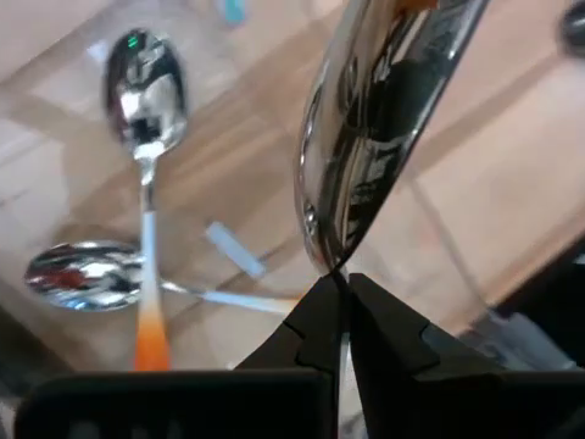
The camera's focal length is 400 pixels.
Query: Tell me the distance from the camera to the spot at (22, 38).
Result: ~16.7 cm
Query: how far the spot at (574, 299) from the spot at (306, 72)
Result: ~28.5 cm
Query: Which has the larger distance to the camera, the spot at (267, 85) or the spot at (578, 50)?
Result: the spot at (578, 50)
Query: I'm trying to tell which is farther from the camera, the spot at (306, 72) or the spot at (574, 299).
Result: the spot at (574, 299)
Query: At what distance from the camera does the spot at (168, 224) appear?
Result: ~20.3 cm
